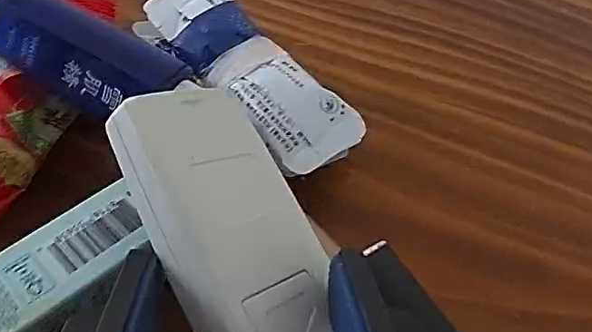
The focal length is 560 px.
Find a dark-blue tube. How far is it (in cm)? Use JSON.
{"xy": [82, 52], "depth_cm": 16.1}
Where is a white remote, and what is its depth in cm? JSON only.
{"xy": [236, 273], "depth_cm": 10.7}
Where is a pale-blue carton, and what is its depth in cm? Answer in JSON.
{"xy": [48, 273], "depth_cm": 12.9}
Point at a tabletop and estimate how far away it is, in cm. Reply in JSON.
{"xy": [526, 139], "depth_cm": 21.7}
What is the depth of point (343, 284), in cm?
10.4
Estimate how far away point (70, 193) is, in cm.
17.9
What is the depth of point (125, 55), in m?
0.163
